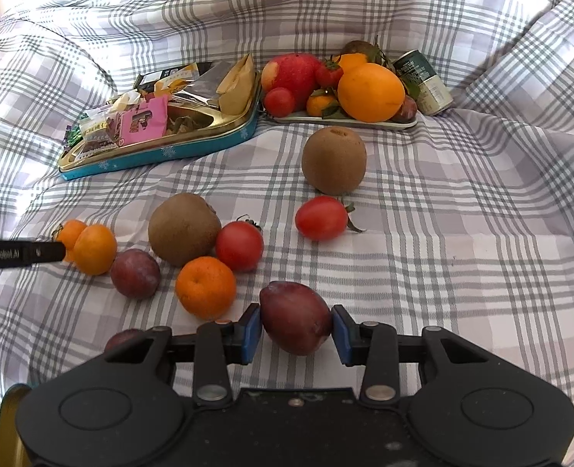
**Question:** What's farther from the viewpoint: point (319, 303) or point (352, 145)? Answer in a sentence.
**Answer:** Point (352, 145) is the more distant one.

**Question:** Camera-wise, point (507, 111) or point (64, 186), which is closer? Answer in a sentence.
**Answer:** I'd say point (507, 111).

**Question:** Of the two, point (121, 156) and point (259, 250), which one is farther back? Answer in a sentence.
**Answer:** The more distant is point (121, 156).

